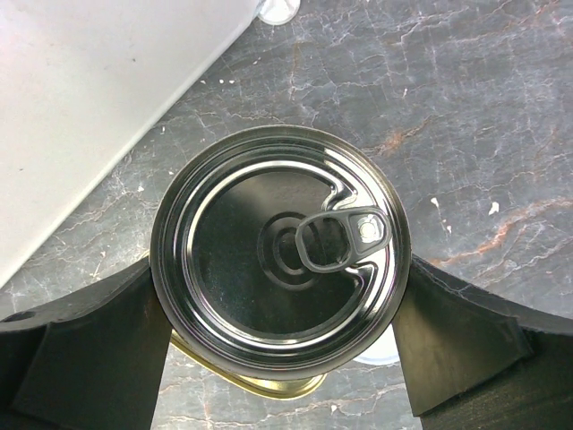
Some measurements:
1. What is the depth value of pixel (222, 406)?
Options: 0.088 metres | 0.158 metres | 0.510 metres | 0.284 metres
0.284 metres
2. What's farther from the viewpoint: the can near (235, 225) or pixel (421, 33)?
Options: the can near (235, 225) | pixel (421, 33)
pixel (421, 33)
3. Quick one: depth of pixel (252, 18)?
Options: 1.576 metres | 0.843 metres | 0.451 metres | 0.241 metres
0.241 metres
